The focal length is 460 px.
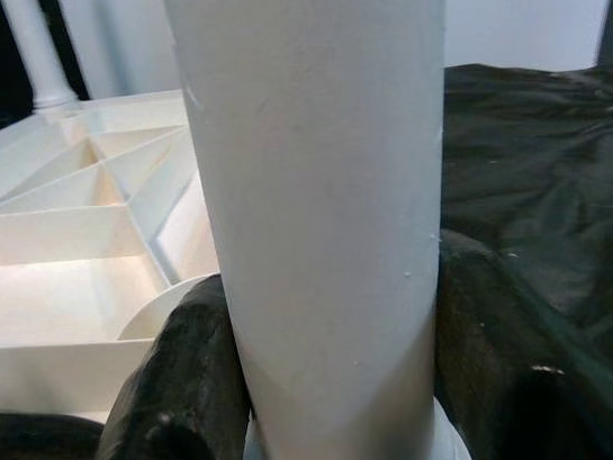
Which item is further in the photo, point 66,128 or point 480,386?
point 66,128

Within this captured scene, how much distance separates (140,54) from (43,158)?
0.444 m

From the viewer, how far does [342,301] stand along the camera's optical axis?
62 mm

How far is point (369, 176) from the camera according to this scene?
57 mm

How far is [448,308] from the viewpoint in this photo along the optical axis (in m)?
0.071

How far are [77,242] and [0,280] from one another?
49mm

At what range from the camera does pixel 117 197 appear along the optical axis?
0.344 metres

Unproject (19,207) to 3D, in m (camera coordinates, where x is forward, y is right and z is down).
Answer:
(0.306, -0.198, -0.016)

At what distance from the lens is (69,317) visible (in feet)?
0.812

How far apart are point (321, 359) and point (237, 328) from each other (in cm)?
1.4

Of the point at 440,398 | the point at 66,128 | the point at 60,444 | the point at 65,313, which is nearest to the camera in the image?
the point at 440,398

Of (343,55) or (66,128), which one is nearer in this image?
(343,55)

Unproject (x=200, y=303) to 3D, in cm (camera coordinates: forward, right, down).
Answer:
(7.4, -1.7, 1.2)

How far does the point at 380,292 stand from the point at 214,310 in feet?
0.088

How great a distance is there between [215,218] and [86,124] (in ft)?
1.706

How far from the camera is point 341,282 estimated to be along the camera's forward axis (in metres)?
0.061

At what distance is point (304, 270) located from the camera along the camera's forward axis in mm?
60

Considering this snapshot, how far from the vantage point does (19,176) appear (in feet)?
1.239

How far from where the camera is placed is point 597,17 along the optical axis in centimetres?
62.6

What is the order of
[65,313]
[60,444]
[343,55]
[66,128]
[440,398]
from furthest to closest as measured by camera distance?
[66,128] > [65,313] > [60,444] > [440,398] > [343,55]

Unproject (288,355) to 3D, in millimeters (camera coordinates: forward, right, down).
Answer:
(66, -3, 18)

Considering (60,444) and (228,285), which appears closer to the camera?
(228,285)
